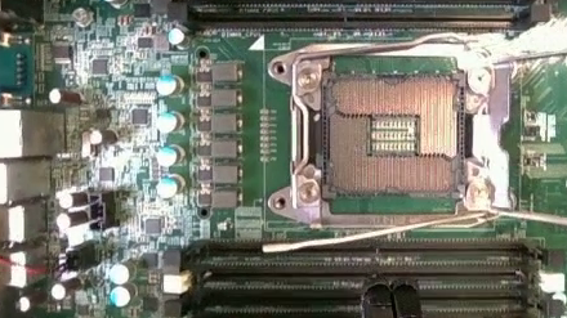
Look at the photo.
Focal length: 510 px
### Can you tell how far the motherboard is from the camera, in mm? Leave out the unit.
212

### Hey, how wide's the CPU socket, in mm? Leave out the unit.
84

### What's the camera's distance to the CPU socket, in mm? Leave out the unit.
211

